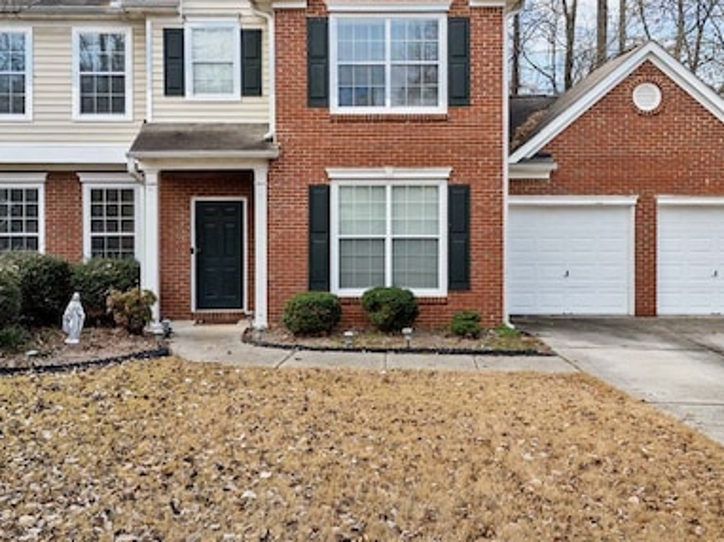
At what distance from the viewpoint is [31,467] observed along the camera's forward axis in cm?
595

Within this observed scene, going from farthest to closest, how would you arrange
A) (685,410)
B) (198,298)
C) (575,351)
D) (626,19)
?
(626,19), (198,298), (575,351), (685,410)

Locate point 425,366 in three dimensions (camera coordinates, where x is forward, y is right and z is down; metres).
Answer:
(10.08, 0.86, 1.28)

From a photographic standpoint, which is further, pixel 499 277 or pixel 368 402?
pixel 499 277

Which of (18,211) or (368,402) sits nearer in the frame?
(368,402)

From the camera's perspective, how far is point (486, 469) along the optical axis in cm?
593

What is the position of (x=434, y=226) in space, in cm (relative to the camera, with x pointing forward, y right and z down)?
(1210, 120, -74)

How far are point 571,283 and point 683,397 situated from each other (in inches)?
235

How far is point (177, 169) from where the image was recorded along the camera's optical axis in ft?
40.7

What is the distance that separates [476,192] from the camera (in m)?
12.0

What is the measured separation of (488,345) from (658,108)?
20.6ft

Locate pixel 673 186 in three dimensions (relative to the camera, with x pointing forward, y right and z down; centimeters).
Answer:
(1401, 593, -162)

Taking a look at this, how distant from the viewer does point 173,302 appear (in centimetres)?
1315

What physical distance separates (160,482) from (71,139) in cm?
974

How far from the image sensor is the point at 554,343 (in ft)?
38.5

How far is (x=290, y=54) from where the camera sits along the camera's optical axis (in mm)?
11900

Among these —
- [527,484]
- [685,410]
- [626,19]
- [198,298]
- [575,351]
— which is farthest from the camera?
[626,19]

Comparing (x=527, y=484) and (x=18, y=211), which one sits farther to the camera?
(x=18, y=211)

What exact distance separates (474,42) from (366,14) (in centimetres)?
183

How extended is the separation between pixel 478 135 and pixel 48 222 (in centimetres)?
819

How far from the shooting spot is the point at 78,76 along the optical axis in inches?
533

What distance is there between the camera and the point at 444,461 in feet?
20.0

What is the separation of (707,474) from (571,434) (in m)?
1.27
